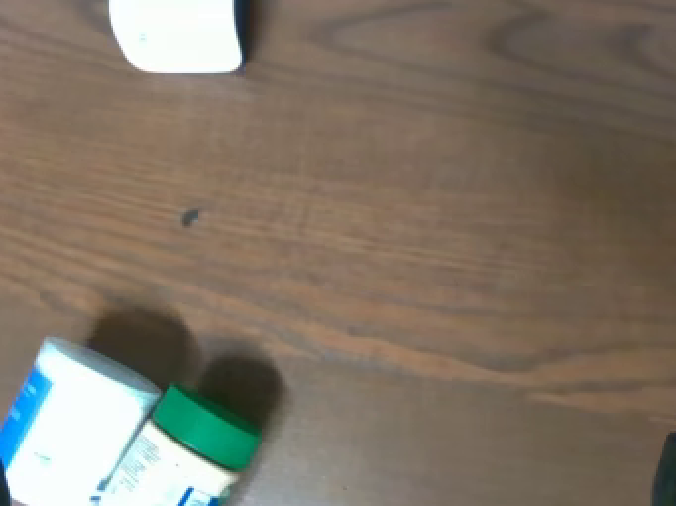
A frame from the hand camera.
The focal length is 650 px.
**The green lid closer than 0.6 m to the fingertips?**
yes

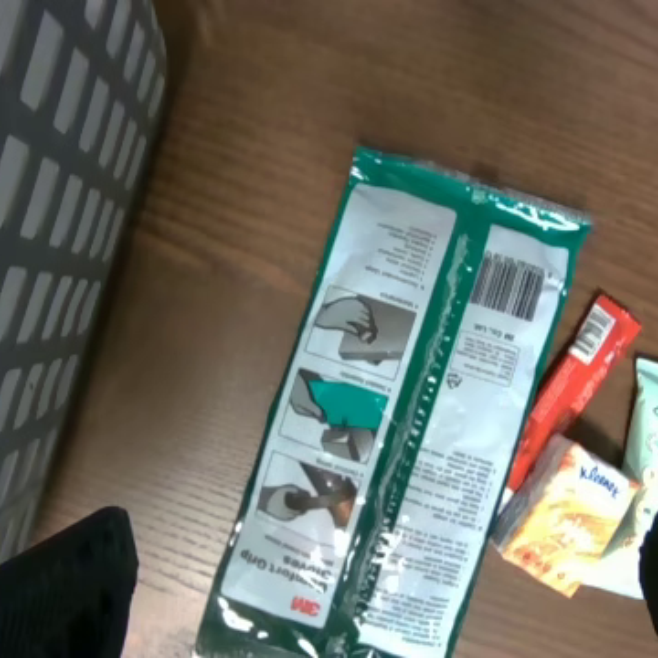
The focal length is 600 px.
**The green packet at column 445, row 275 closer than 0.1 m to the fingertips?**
no

